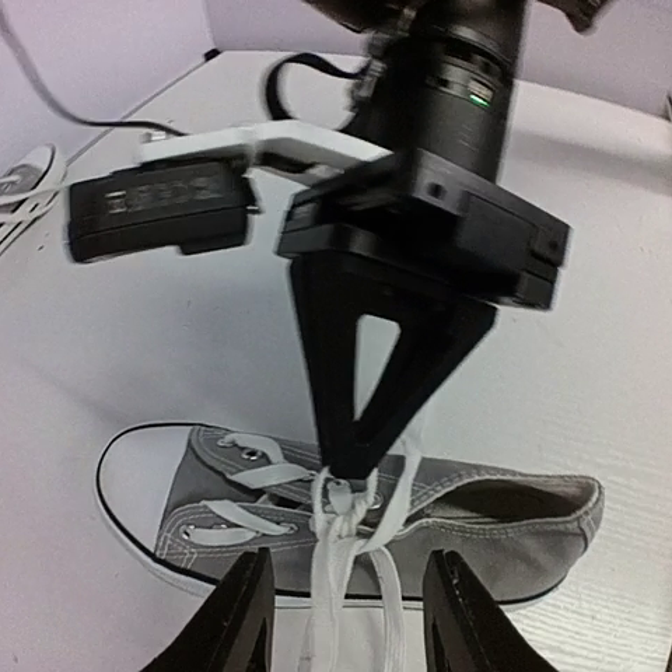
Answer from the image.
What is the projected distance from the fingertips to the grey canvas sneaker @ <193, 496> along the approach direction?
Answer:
9.0 centimetres
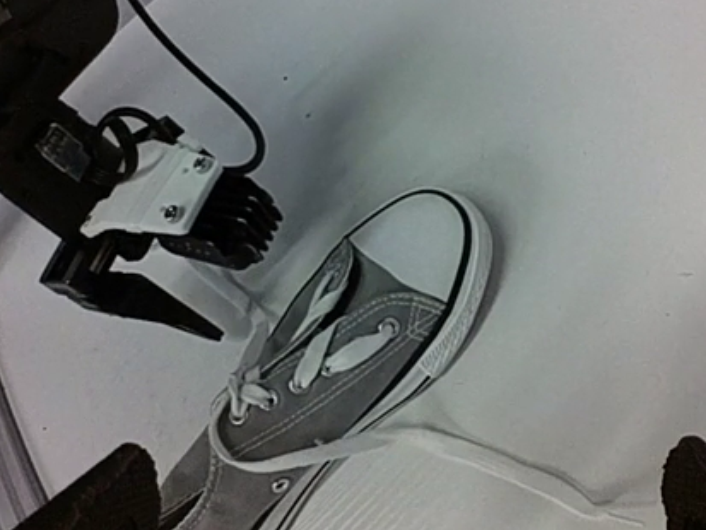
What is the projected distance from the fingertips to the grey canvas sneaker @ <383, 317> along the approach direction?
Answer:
15.0 centimetres
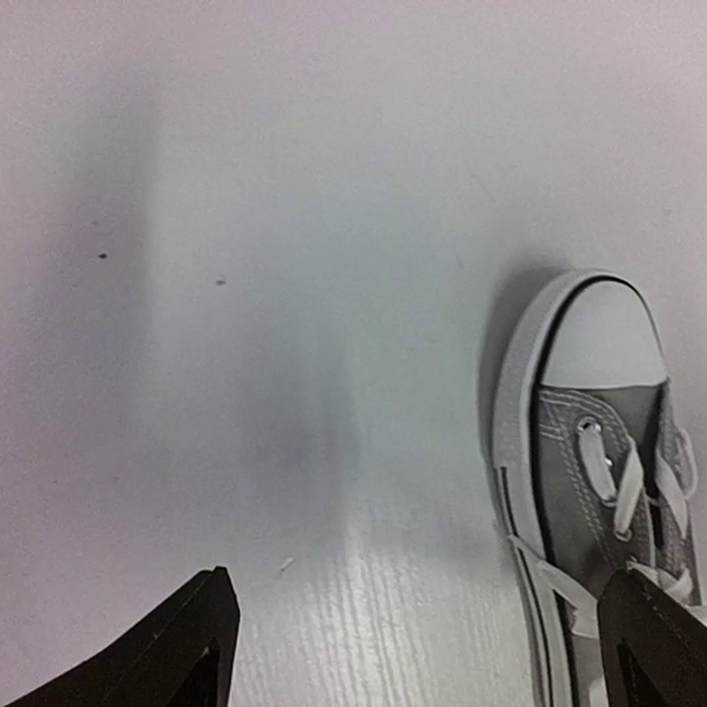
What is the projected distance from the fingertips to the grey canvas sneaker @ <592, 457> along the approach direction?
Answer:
9.1 centimetres
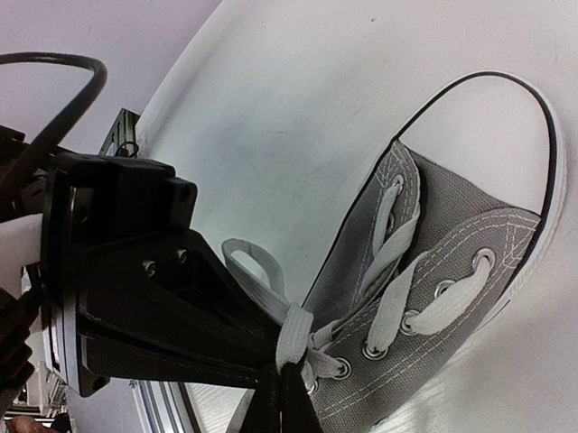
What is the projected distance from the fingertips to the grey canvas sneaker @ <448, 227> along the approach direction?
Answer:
2.4 centimetres
